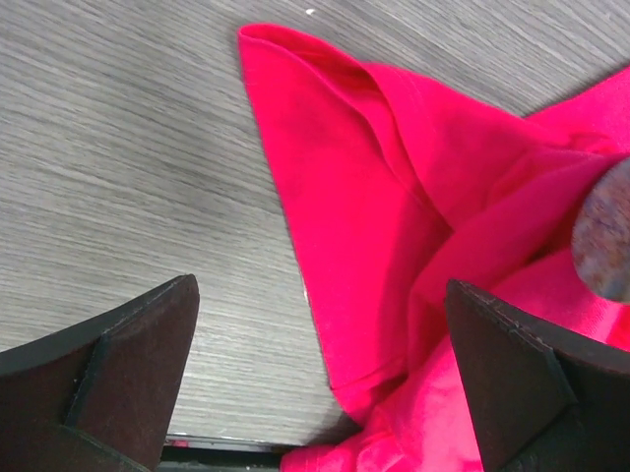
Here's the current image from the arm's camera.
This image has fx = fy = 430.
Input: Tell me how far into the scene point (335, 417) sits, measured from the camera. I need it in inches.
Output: 10.1 in
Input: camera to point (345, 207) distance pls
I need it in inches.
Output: 8.2 in
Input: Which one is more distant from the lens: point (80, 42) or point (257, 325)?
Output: point (257, 325)
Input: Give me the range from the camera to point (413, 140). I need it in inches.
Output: 7.7 in
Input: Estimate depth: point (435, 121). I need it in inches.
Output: 7.9 in
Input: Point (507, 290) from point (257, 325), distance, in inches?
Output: 4.8 in
